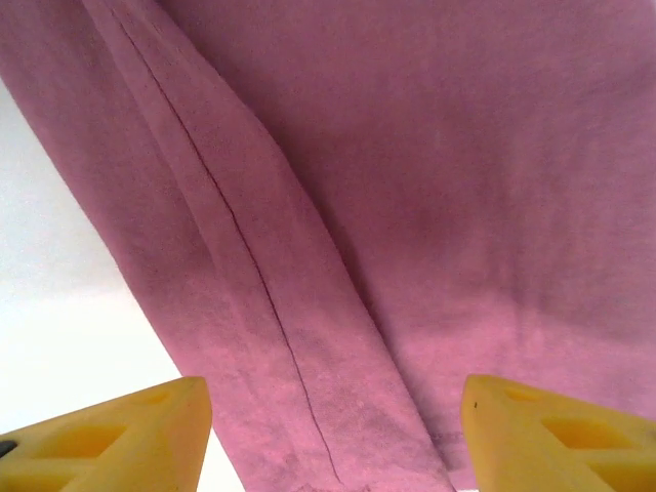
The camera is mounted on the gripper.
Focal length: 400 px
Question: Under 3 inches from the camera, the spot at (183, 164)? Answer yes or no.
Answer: No.

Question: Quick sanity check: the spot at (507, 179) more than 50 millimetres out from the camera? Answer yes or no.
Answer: Yes.

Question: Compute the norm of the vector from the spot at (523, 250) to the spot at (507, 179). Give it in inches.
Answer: 0.9

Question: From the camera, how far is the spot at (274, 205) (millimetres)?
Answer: 115

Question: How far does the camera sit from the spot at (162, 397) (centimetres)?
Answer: 8.1

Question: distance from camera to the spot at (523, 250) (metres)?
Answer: 0.119

